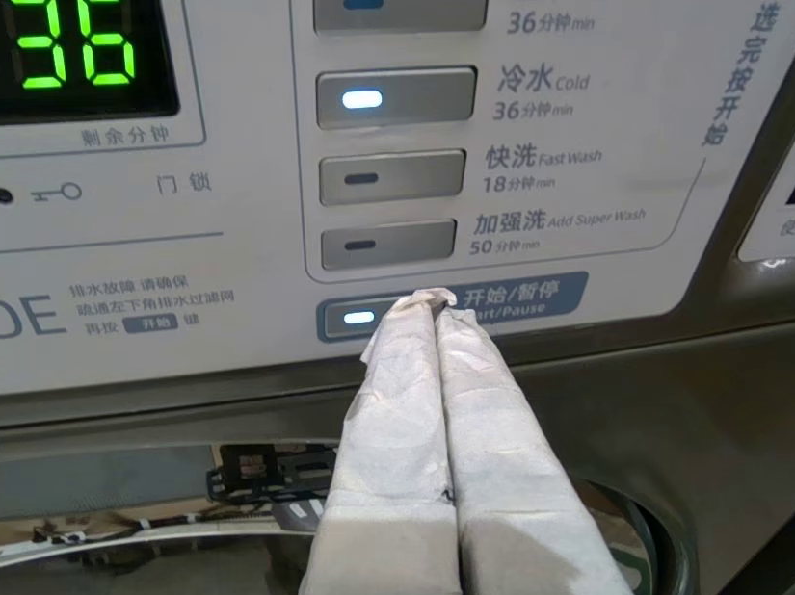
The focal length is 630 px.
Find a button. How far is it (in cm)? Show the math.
Pixel: (381, 97)
Edge pixels: (317, 101), (473, 93)
Apparent size = √((473 - 317)² + (101 - 93)²) = 156 px
Real size ≈ 2.5 cm
Distance = focal length × real size / apparent size = 630 × 2.5 / 156 = 10.1 cm
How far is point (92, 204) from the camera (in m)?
0.108
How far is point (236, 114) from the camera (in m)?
0.101
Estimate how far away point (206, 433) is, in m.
0.159
